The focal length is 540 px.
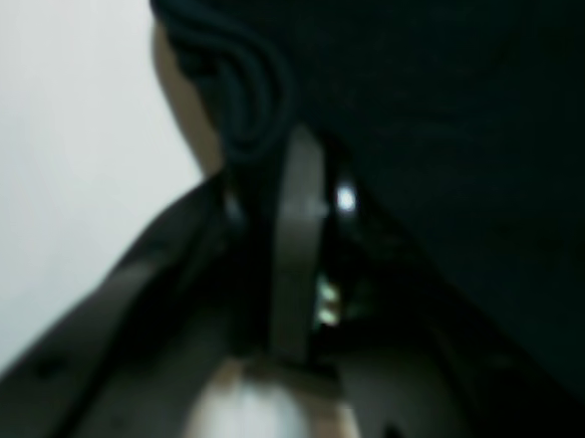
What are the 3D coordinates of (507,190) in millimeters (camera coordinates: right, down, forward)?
(58, -8, 148)

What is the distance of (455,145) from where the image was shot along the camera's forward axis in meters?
0.148

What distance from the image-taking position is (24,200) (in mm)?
153

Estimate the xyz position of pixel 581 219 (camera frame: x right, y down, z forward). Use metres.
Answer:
(0.078, 0.000, 0.149)

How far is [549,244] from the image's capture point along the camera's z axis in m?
0.149

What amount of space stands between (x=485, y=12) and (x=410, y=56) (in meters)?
0.025

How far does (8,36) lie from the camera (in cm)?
14.9

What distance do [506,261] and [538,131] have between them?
3.6 cm

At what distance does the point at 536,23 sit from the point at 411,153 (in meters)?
0.051

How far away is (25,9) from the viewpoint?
0.487 ft

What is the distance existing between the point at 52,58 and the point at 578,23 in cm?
14.8

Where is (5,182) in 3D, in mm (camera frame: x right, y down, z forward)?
(-82, -10, 152)

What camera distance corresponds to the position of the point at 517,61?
14.9cm

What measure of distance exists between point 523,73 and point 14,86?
143mm

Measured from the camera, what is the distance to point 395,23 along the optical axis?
0.146 metres

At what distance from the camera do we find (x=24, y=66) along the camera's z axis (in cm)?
15.0

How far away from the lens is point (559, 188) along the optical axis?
0.148 meters

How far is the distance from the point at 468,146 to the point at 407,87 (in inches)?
0.92
